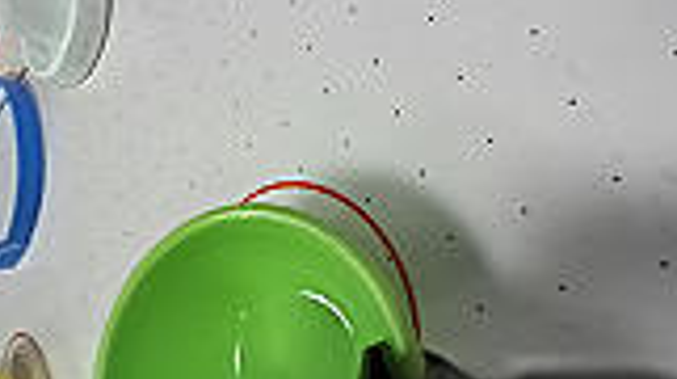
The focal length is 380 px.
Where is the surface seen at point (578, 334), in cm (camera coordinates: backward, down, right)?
(-11.0, 4.2, 7.0)

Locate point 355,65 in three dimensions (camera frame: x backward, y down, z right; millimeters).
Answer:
(-155, -51, 7)

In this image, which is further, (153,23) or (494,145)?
(153,23)

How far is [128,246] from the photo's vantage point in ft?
0.84

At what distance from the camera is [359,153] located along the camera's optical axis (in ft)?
0.50

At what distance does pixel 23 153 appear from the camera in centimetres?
32.3

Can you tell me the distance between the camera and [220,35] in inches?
8.03

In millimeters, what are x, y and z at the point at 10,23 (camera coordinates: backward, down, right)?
(-261, -115, -226)

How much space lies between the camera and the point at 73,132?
30.5 centimetres

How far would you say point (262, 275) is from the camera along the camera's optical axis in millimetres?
158

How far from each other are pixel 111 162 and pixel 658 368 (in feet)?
1.01

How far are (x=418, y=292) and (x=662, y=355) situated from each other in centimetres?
6.9

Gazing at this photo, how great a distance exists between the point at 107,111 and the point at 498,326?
284 millimetres

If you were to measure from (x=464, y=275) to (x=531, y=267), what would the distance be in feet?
0.07

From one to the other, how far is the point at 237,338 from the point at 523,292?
12.6 centimetres

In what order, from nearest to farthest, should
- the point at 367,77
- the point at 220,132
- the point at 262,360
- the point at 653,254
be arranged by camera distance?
1. the point at 653,254
2. the point at 367,77
3. the point at 262,360
4. the point at 220,132

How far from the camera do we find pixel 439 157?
0.14m

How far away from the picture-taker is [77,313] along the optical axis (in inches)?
11.69

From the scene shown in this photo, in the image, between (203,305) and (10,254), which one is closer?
(203,305)

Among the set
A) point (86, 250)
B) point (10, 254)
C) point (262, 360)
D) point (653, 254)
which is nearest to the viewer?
point (653, 254)

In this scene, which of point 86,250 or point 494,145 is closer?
point 494,145

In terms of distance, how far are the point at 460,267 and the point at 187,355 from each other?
12.6 centimetres

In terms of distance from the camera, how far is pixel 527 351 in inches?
4.65
